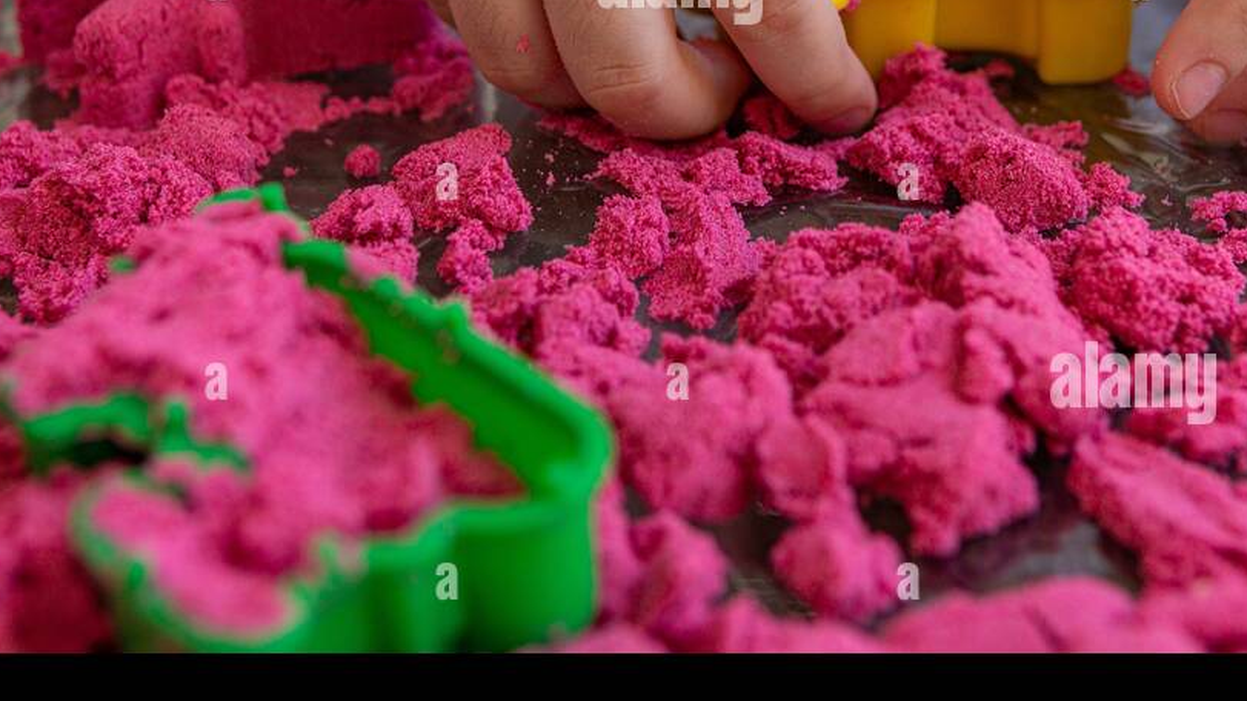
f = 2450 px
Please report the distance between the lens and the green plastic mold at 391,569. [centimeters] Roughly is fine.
Around 25 cm
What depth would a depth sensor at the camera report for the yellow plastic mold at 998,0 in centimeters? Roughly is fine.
Around 38 cm
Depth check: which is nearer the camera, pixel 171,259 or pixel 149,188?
Pixel 171,259
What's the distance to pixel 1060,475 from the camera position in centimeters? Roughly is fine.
Around 29 cm
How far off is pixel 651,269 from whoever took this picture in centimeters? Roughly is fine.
Around 33 cm
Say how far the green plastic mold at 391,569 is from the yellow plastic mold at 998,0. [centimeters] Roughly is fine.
Around 16 cm
